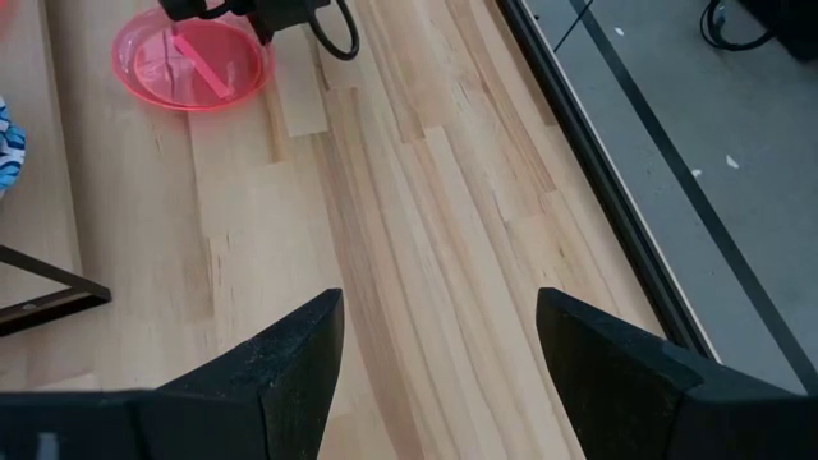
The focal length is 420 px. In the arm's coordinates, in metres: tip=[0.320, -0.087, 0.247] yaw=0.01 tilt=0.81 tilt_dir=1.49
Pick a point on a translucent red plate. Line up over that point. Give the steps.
Translucent red plate: pixel (194, 63)
Where the gripper would land: (387, 390)
Gap right in the image ~ -0.211 m
Gap up in the image ~ 0.315 m
Image right, in the arm's axes = (cos(yaw), sin(yaw)) = (cos(0.01), sin(0.01)) = (1.000, 0.010)
Image up, in the arm's axes = (-sin(yaw), cos(yaw)) = (-0.010, 1.000)
Move = gap right * image right + gap up * image up = -0.211 * (1.000, 0.010) + 0.315 * (-0.010, 1.000) = (-0.214, 0.313) m
Goal = tip + move = (0.320, -0.087) + (-0.214, 0.313) = (0.106, 0.226) m
Distance to move = sqrt((-0.214)**2 + 0.313**2) = 0.379 m
Lined up already (within 0.02 m)? 0.379 >= 0.02, so no
